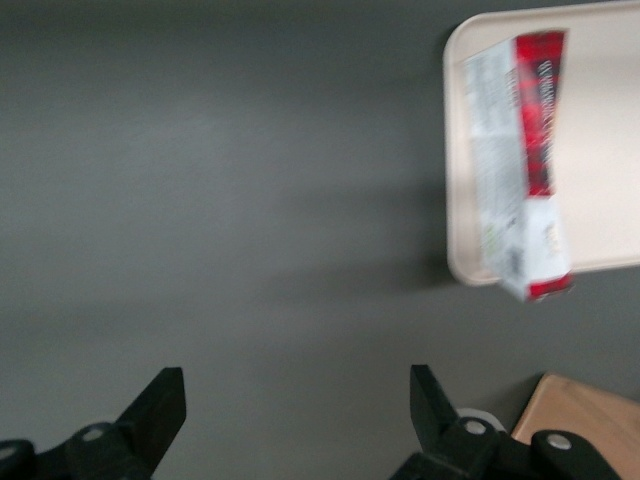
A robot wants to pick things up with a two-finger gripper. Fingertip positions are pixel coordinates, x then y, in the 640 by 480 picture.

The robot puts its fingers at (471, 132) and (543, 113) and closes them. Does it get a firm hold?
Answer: No

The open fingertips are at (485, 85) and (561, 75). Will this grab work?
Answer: No

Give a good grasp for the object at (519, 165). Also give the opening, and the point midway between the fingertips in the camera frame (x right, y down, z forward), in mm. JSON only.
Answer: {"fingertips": [[480, 198], [565, 219]], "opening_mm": 81, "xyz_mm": [171, -31, 330]}

